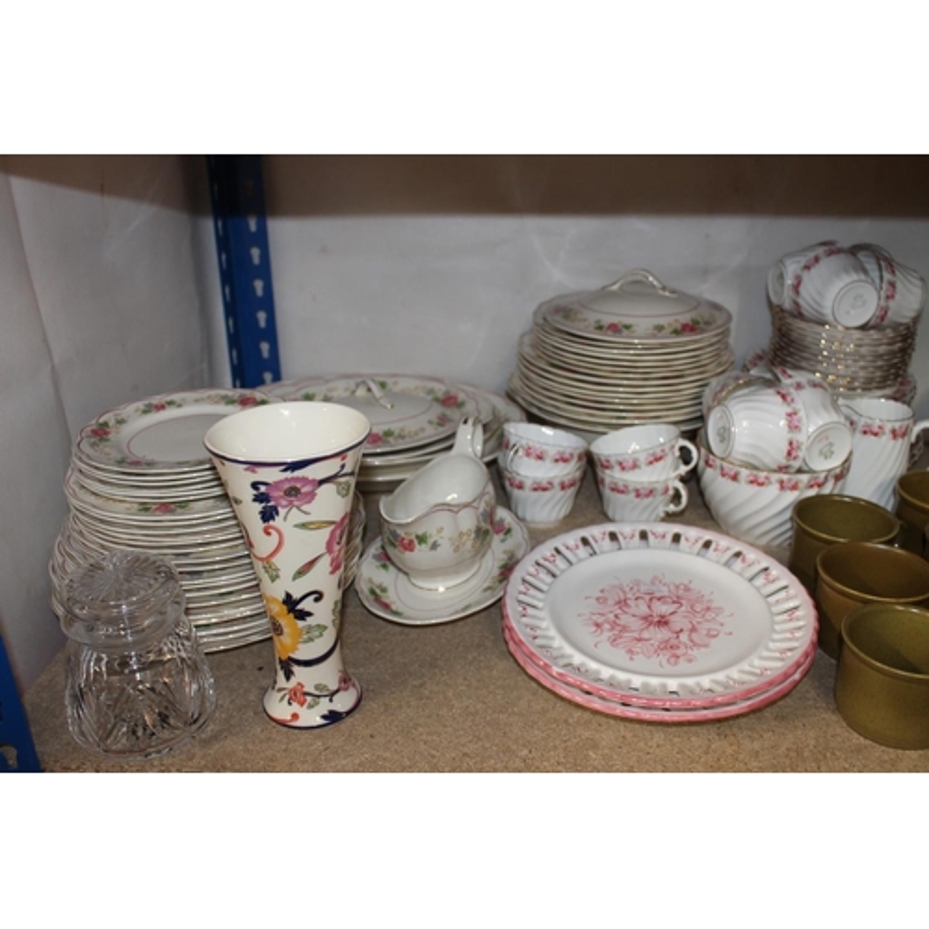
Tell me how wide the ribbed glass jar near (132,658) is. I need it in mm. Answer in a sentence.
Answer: The ribbed glass jar near (132,658) measures 106 millimeters across.
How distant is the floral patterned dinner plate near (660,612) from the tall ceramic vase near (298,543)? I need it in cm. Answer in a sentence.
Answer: Taking depth into account, the tall ceramic vase near (298,543) and the floral patterned dinner plate near (660,612) are 34.9 centimeters apart.
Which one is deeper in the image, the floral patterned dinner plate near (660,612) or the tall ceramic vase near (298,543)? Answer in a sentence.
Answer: Of the tall ceramic vase near (298,543) and the floral patterned dinner plate near (660,612), the one farther from the camera is the floral patterned dinner plate.
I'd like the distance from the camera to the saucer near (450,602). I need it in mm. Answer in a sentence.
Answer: The z-distance from the camera to the saucer near (450,602) is 1232 millimeters.
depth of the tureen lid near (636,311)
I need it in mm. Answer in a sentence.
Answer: From the viewpoint of this photo, the tureen lid near (636,311) is 1433 millimeters away.
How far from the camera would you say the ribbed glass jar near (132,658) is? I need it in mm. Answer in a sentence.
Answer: Along the camera's viewing axis, the ribbed glass jar near (132,658) is 1107 millimeters out.
